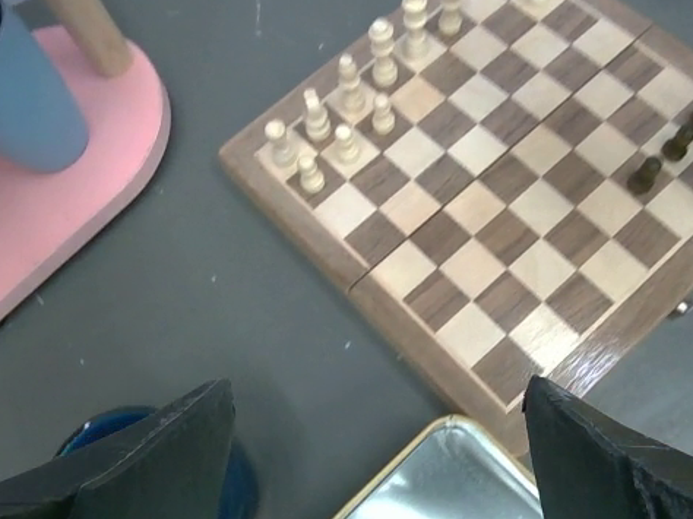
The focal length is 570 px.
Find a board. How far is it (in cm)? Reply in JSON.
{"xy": [484, 231], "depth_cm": 36.2}
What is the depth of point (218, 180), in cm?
41.9
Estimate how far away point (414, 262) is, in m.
0.360
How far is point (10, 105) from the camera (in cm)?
33.1
